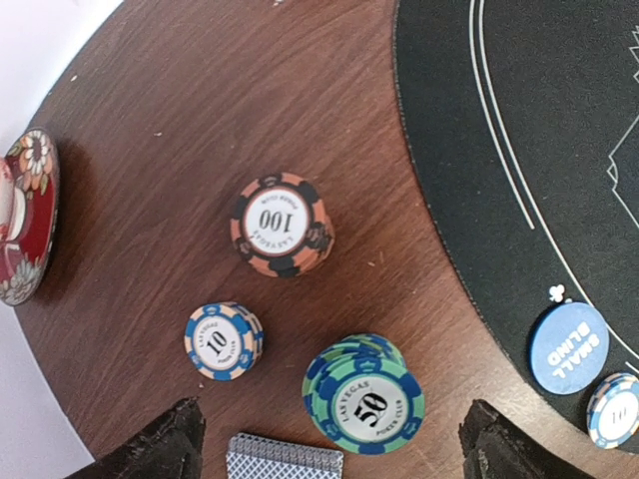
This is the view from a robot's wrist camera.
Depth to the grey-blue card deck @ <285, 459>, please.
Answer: about 14.9 centimetres
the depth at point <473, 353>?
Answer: about 15.1 centimetres
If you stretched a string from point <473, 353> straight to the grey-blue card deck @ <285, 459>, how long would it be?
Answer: about 11.0 centimetres
